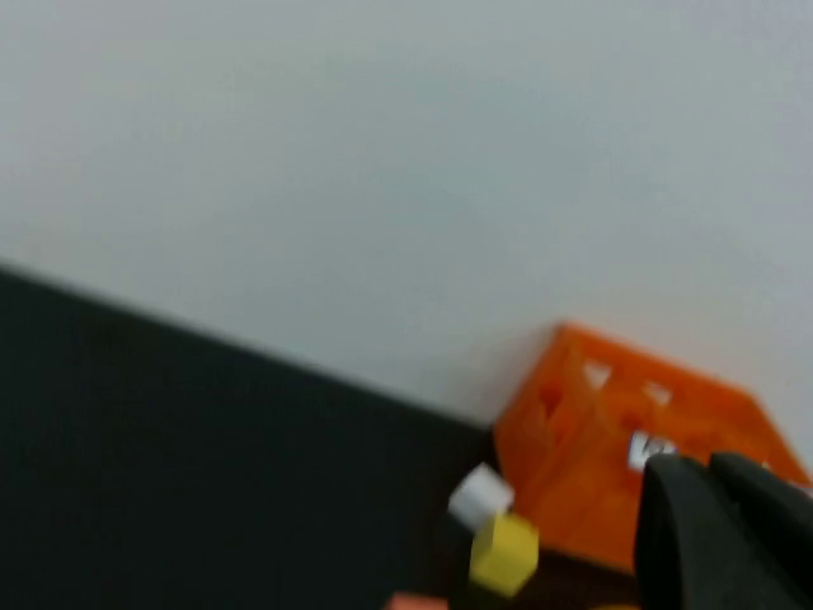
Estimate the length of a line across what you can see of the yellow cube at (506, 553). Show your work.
Real size ~ 4.8 cm
Edge pixels: (475, 540), (536, 567)
Size in pixels = sqrt((536 - 475)**2 + (567 - 540)**2) = 67 px
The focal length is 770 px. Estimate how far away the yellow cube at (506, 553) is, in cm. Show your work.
Distance = focal length * real size / size in pixels = 770 * 4.8 / 67 = 55.2 cm
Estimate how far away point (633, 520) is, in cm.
59.6
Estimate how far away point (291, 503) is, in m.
0.54
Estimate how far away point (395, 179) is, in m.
0.59
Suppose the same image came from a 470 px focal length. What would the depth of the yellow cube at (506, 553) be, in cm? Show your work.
Distance = focal length * real size / size in pixels = 470 * 4.8 / 67 = 33.7 cm
